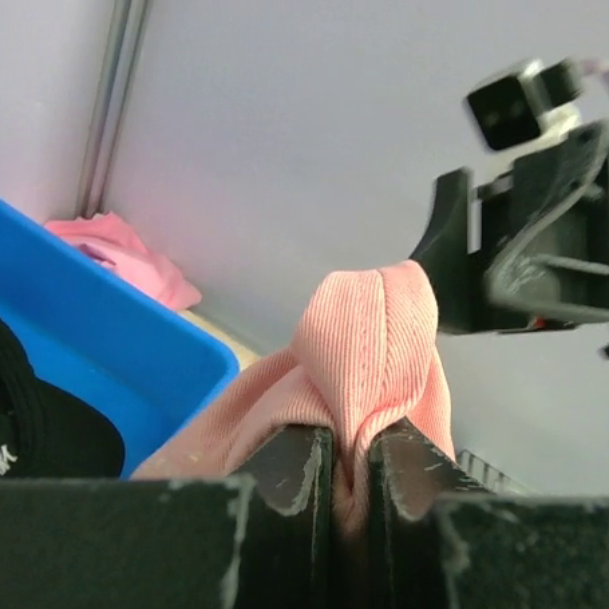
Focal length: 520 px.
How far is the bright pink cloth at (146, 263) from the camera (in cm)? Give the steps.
Actual size ~ 22.1 cm
Endpoints: (77, 218), (200, 299)
Size in the image = sqrt((200 - 77)**2 + (299 - 218)**2) = 147 px
Depth = focal length * actual size / size in the image = 520 * 22.1 / 147 = 78.2 cm
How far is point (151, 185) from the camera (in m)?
0.79
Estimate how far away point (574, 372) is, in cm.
74.1
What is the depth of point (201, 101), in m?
0.70
